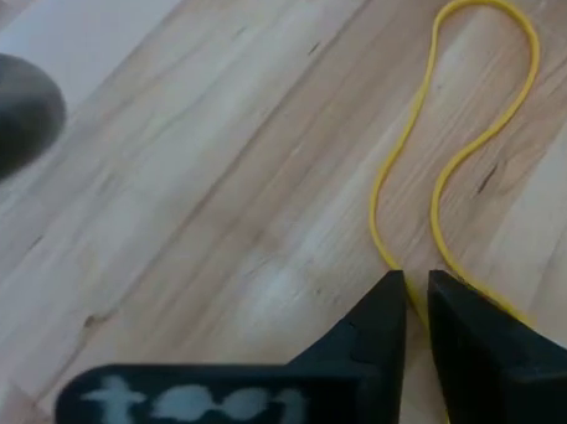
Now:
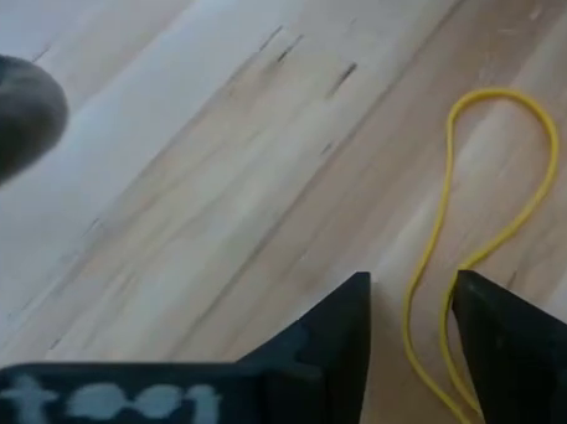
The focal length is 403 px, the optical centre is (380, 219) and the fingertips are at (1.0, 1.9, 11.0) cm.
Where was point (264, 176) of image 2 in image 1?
[250, 76]
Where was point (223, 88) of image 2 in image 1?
out of view
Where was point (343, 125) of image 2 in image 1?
[332, 24]
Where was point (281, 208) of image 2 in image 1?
[269, 106]
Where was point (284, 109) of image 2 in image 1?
[269, 10]
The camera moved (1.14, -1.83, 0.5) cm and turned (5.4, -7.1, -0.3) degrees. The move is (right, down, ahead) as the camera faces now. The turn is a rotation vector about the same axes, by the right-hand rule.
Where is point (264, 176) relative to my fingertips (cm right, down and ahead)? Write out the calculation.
Same point in image 1: (250, 76)
Lens distortion: small
With the camera's turn undone = (250, 76) rotated by (-5.4, 7.1, 0.3) degrees = (307, 121)
Shift in y = 121 − 176 = -55 px
Pixels from centre = 121 − 219 = -98 px
Depth = (focal length × move down − pixels from centre × move ahead) ÷ shift = (403 × (-1.83) − (-98) × 0.5) ÷ (-55) = (-737.49 − (-49)) ÷ (-55) = -688.49 ÷ (-55) = 12.5 cm
Right of the camera = (x − centre x) × depth ÷ focal length = (264 − 380) × 12.5 ÷ 403 = -3.6 cm
Down from the camera = (y − centre y) × depth ÷ focal length = (176 − 219) × 12.5 ÷ 403 = -1.3 cm
Offset = (right, down, depth) − fingertips = (-3.6, -1.3, 12.5) − (1.0, 1.9, 11.0) = (-4.6, -3.2, 1.5) cm
Between the fingers? no
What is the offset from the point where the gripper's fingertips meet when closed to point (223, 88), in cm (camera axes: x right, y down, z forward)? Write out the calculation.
Same point in image 1: out of view, so can't triangulate
Depth by eye ≈ 13.3 cm
Right of the camera = (x − centre x) × depth ÷ focal length = (223 − 380) × 13.3 ÷ 403 = -5.2 cm
Down from the camera = (y − centre y) × depth ÷ focal length = (88 − 219) × 13.3 ÷ 403 = -4.3 cm
Offset = (right, down, depth) − fingertips = (-5.2, -4.3, 13.3) − (1.0, 1.9, 11.0) = (-6.2, -6.2, 2.3) cm
Between the fingers? no
